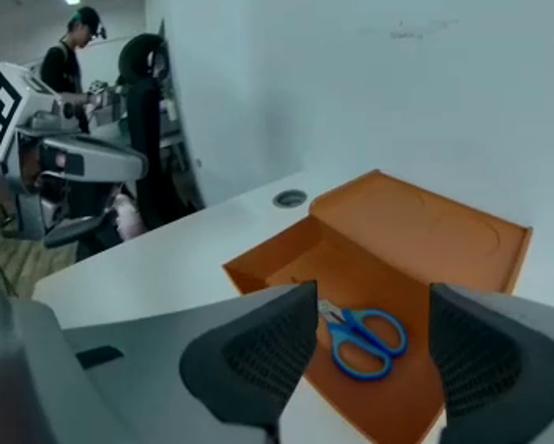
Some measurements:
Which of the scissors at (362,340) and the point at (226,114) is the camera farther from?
point at (226,114)
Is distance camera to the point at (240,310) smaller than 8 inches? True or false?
True
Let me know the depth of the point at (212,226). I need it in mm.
481
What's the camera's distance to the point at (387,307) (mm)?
261
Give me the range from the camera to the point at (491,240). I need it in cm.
20.3
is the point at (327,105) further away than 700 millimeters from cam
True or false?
False
